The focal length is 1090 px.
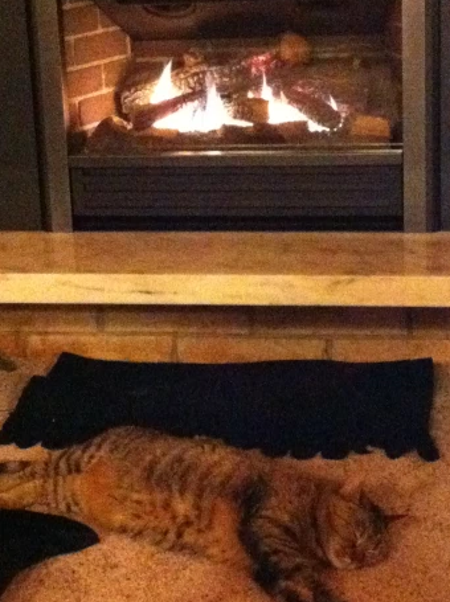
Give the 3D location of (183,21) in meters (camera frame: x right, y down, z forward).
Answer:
(-0.09, -0.59, 2.27)

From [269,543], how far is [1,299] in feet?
2.47

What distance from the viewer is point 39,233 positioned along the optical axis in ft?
7.35

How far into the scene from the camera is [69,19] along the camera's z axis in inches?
87.5

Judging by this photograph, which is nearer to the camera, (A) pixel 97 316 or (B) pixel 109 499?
(B) pixel 109 499

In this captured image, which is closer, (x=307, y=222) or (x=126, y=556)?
(x=126, y=556)

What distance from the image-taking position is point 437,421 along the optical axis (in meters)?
1.99

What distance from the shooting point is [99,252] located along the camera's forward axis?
2.10m

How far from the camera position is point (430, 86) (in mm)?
2074

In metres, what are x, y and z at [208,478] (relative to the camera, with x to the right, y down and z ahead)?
(-0.03, 0.27, 1.68)

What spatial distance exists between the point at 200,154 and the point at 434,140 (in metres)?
0.47

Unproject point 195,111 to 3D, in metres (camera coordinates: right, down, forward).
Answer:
(-0.06, -0.40, 2.29)

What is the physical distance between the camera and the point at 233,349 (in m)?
2.29

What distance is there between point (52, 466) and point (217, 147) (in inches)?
30.7

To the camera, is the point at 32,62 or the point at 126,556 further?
the point at 32,62

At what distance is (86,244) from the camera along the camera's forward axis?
7.07ft

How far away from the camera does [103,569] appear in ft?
5.08

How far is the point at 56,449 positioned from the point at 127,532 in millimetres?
328

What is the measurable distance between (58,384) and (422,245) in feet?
2.51

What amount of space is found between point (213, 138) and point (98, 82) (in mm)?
278

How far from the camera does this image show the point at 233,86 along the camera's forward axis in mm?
2284
